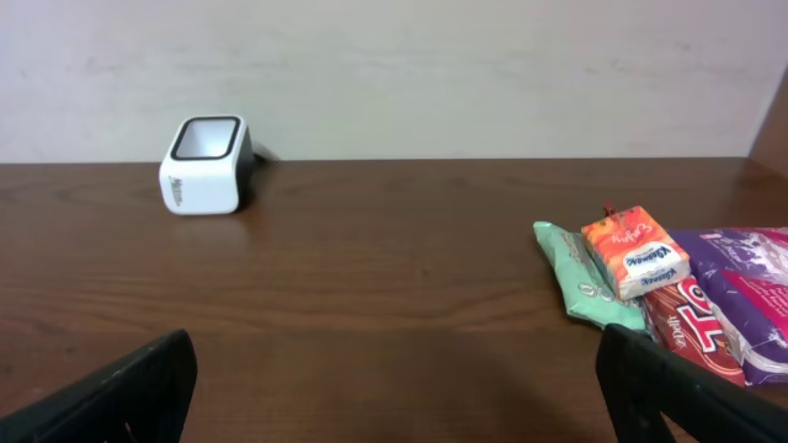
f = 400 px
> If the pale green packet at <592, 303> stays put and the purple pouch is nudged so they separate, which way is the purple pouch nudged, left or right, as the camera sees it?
Right
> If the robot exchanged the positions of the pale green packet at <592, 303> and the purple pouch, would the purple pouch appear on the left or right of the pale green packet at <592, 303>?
Left
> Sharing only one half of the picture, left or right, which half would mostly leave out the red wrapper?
Left
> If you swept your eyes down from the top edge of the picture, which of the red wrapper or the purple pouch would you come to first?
The purple pouch
